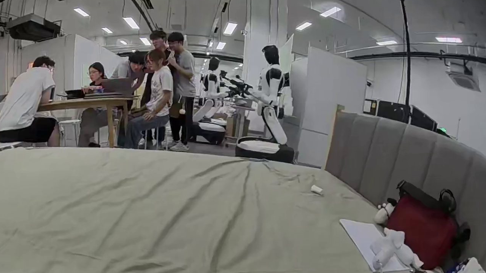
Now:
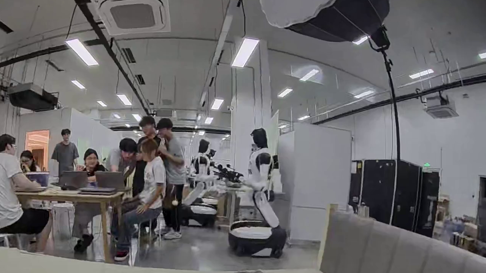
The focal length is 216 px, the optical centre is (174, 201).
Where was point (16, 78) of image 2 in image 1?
[15, 13]
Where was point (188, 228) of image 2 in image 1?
[195, 144]
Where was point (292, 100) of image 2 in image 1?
[311, 35]
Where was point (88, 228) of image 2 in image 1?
[94, 137]
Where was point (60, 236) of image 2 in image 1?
hidden
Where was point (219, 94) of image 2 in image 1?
[232, 19]
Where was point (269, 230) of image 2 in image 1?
[276, 146]
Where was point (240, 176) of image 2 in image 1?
[249, 88]
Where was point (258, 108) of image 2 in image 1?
[273, 35]
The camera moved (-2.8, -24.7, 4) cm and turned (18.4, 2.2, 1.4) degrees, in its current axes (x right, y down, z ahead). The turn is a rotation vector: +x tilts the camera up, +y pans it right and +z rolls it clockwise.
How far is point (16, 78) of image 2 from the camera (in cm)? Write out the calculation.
In image 1: (15, 13)
Lens distortion: too large to triangulate
Depth by eye ≈ 518.9 cm
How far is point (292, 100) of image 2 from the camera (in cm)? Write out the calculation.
In image 1: (311, 35)
Lens distortion: too large to triangulate
Depth by eye ≈ 630.4 cm
